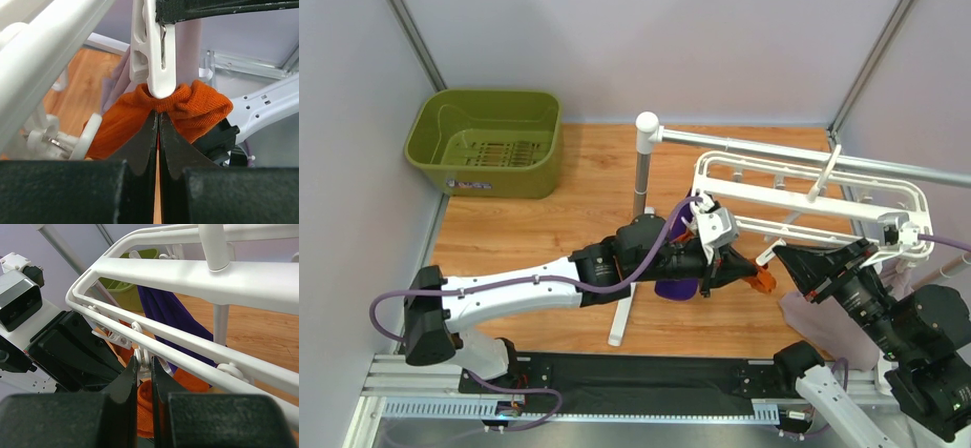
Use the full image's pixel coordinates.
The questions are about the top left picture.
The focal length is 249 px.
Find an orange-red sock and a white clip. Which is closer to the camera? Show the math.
Orange-red sock: at (189, 107), depth ≈ 13.5 cm
White clip: at (154, 51), depth ≈ 11.1 cm
Compare the depths: 11.1 < 13.5
Closer to the camera: white clip
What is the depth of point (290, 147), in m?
0.526
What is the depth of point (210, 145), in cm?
35.3
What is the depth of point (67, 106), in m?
0.509
